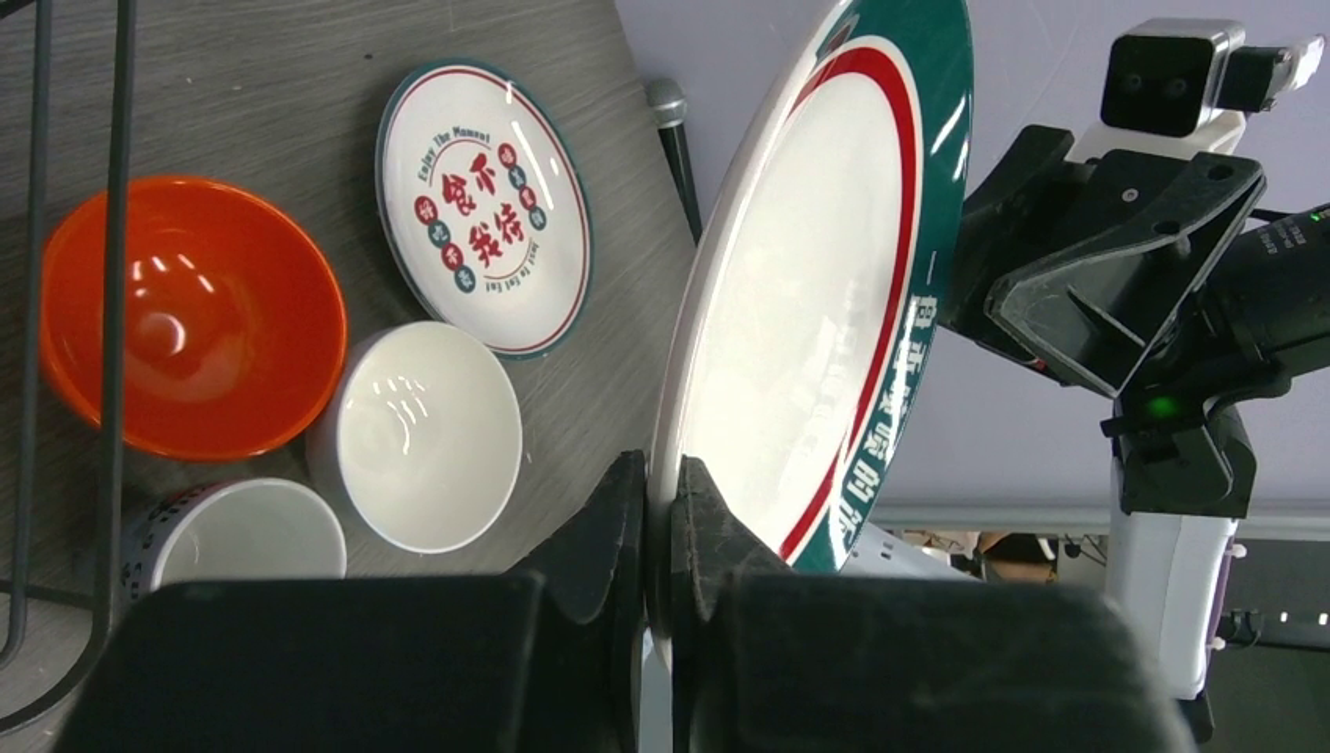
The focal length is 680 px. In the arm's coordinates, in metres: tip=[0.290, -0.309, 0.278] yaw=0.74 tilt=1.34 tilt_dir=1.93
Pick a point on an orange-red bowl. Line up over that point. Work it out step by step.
Orange-red bowl: at (232, 297)
Where the gripper would land: (236, 495)
Error right in the picture ≈ 0.011 m
Error up in the picture ≈ 0.089 m
Picture right, in the arm's axes = (cos(yaw), sin(yaw)) = (cos(0.74), sin(0.74)) = (0.738, 0.674)
Picture up, in the arm's axes = (-sin(yaw), cos(yaw)) = (-0.674, 0.738)
Move = error right · picture right + error up · picture up = 0.011 · (0.738, 0.674) + 0.089 · (-0.674, 0.738) = (-0.052, 0.073) m
Target = tip + move = (0.290, -0.309) + (-0.052, 0.073) = (0.238, -0.236) m
Length of the move = √((-0.052)² + 0.073²) = 0.090 m
Already lined up (within 0.02 m)? 0.090 ≥ 0.02, so no
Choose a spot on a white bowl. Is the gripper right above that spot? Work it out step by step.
White bowl: at (413, 443)
Where the gripper would land: (236, 495)
Error right in the picture ≈ 0.109 m
Error up in the picture ≈ 0.037 m
Picture right, in the arm's axes = (cos(yaw), sin(yaw)) = (cos(0.74), sin(0.74)) = (0.738, 0.674)
Picture up, in the arm's axes = (-sin(yaw), cos(yaw)) = (-0.674, 0.738)
Move = error right · picture right + error up · picture up = 0.109 · (0.738, 0.674) + 0.037 · (-0.674, 0.738) = (0.056, 0.101) m
Target = tip + move = (0.290, -0.309) + (0.056, 0.101) = (0.346, -0.208) m
Length of the move = √(0.056² + 0.101²) = 0.115 m
Lined up (within 0.02 m)? 0.115 ≥ 0.02, so no
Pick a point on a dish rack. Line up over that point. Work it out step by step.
Dish rack: at (99, 603)
Where the gripper would land: (236, 495)
Error right in the picture ≈ -0.043 m
Error up in the picture ≈ -0.034 m
Picture right, in the arm's axes = (cos(yaw), sin(yaw)) = (cos(0.74), sin(0.74)) = (0.738, 0.674)
Picture up, in the arm's axes = (-sin(yaw), cos(yaw)) = (-0.674, 0.738)
Move = error right · picture right + error up · picture up = -0.043 · (0.738, 0.674) + (-0.034) · (-0.674, 0.738) = (-0.009, -0.054) m
Target = tip + move = (0.290, -0.309) + (-0.009, -0.054) = (0.281, -0.363) m
Length of the move = √((-0.009)² + (-0.054)²) = 0.055 m
Already lined up (within 0.02 m)? 0.055 ≥ 0.02, so no
